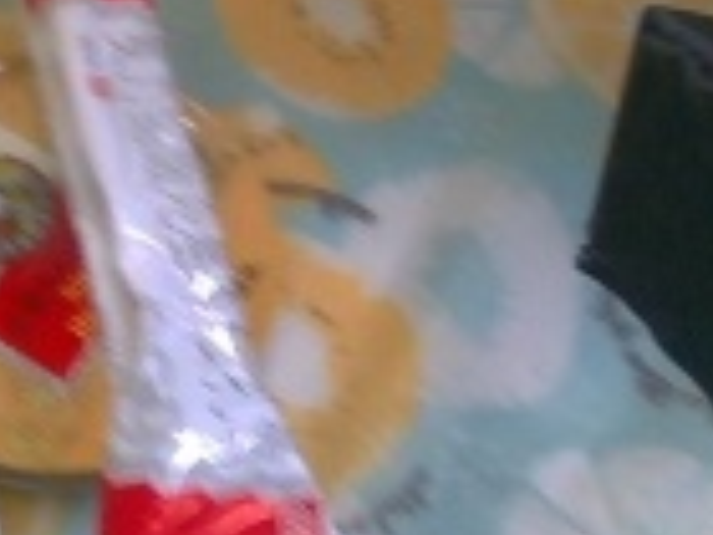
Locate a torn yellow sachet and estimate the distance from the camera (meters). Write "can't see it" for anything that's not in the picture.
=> can't see it
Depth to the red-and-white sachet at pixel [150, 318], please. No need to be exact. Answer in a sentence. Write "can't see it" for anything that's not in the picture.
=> The camera is 0.15 m from the red-and-white sachet at pixel [150, 318].
